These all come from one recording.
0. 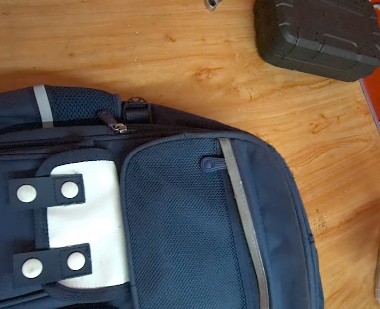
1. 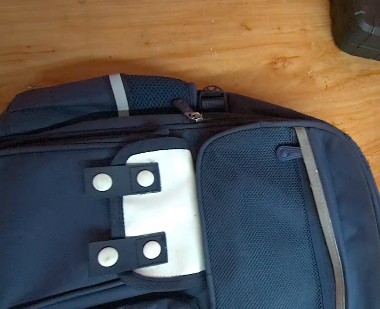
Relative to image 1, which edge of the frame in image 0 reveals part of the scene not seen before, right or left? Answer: right
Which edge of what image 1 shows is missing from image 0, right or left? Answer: left
